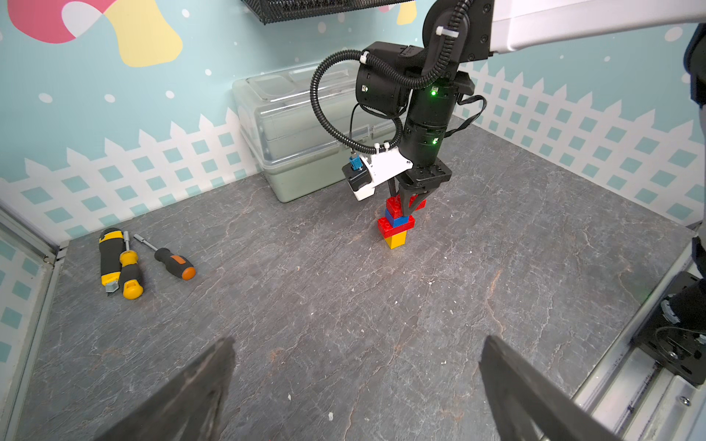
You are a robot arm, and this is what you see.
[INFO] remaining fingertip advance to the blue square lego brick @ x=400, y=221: 32.1 centimeters
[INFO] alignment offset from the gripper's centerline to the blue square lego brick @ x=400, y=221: 8.0 centimeters to the right / 12.0 centimeters down
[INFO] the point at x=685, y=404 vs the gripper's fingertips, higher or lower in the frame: lower
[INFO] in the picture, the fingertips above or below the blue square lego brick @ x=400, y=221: below
